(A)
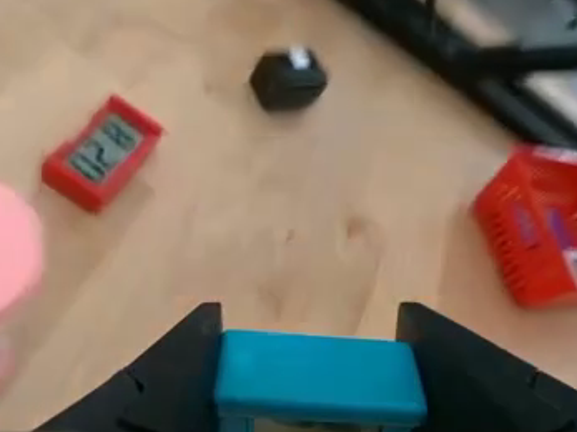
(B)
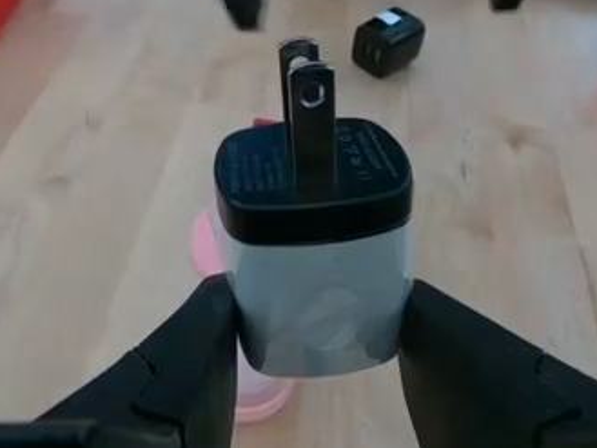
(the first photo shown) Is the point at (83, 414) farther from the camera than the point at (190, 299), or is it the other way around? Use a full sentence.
Of the two, the point at (83, 414) and the point at (190, 299), the farther is the point at (190, 299).

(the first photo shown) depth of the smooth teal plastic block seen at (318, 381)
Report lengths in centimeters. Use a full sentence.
Looking through the camera, the smooth teal plastic block seen at (318, 381) is about 8.5 cm away.

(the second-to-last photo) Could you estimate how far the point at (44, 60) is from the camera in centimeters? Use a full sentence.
Seen from the camera, the point at (44, 60) lies at a depth of 29.6 cm.

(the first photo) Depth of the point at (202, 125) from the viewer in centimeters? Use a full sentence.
Measured from the camera, the point at (202, 125) is 33.1 cm away.

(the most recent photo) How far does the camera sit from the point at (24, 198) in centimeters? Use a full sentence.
Looking through the camera, the point at (24, 198) is about 30.6 cm away.

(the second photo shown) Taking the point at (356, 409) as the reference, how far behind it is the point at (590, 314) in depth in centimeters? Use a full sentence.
The depth gap between the point at (356, 409) and the farther point at (590, 314) is 4.6 cm.

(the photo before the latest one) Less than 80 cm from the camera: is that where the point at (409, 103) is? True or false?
true

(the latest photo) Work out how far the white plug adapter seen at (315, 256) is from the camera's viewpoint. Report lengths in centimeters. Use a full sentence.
The distance from the camera to the white plug adapter seen at (315, 256) is 8.7 cm.

